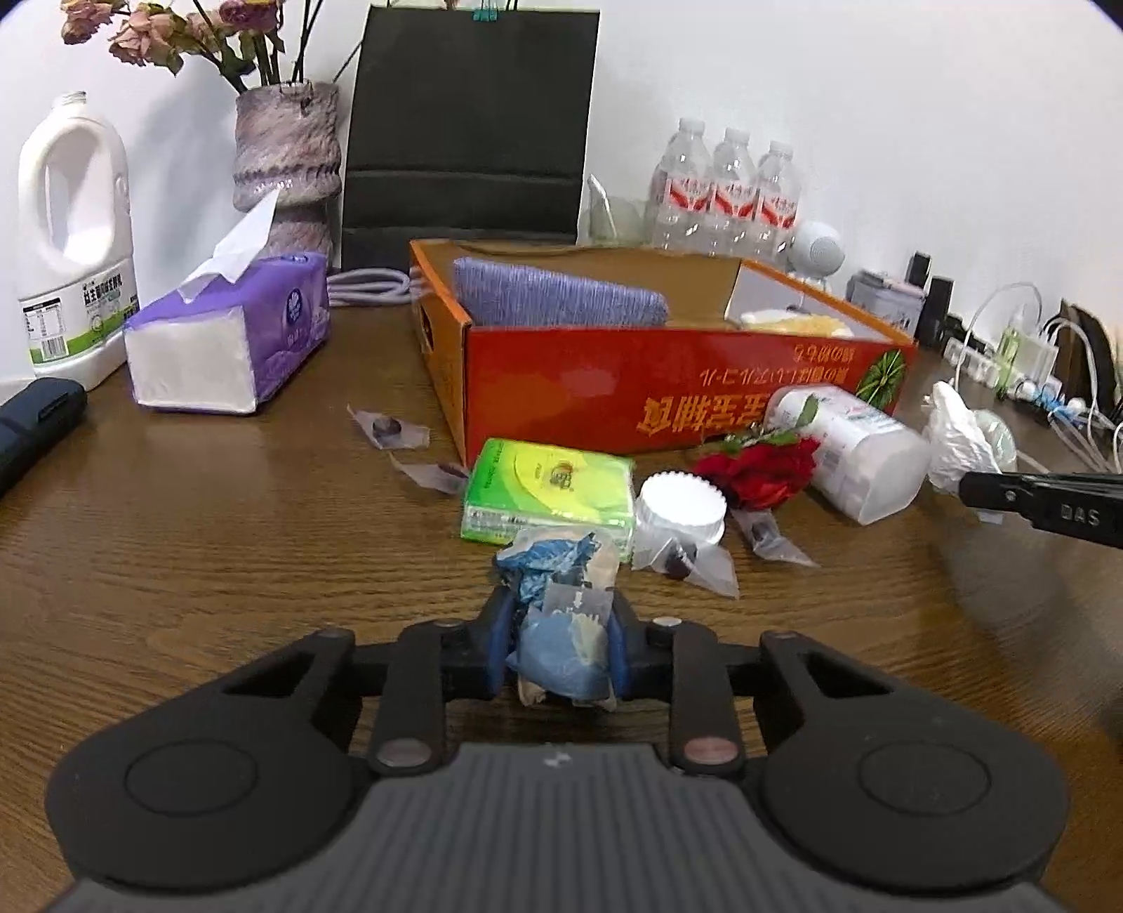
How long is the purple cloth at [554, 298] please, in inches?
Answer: Probably 3.8 inches.
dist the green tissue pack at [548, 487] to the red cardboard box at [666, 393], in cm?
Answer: 7.9 centimeters or so.
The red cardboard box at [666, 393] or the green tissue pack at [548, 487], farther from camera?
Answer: The red cardboard box is further away.
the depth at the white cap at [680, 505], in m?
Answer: Maybe 0.212 meters.
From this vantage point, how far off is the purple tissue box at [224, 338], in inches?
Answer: It's 9.4 inches away.
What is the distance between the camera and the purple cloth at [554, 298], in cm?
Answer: Its depth is about 21.5 centimeters.
